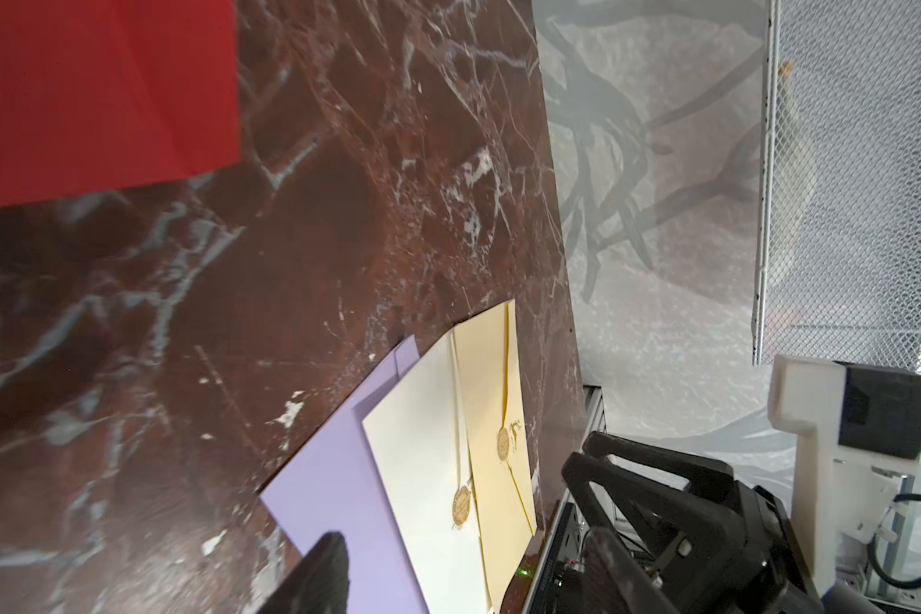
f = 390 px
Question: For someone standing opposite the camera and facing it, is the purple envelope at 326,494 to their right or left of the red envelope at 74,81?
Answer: Left

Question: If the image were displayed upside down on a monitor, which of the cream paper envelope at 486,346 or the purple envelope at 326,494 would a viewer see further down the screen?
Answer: The cream paper envelope

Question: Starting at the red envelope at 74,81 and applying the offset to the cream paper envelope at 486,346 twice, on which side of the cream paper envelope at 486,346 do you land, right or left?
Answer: Right

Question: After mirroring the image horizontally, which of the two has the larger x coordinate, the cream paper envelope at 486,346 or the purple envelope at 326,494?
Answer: The purple envelope

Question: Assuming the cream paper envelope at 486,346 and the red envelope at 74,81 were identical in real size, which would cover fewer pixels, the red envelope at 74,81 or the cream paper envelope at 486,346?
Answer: The cream paper envelope

